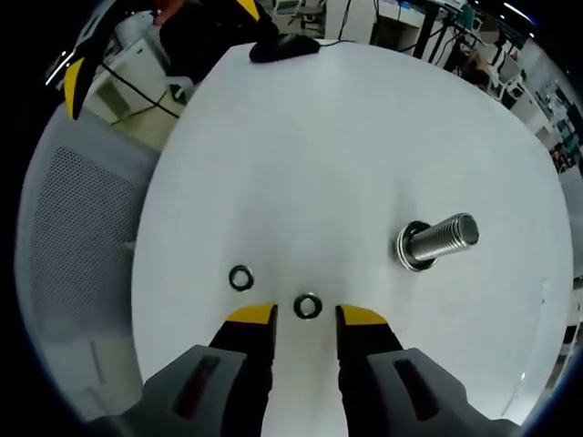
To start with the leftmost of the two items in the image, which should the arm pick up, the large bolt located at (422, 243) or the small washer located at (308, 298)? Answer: The small washer
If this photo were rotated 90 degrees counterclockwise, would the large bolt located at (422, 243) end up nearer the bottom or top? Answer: Top
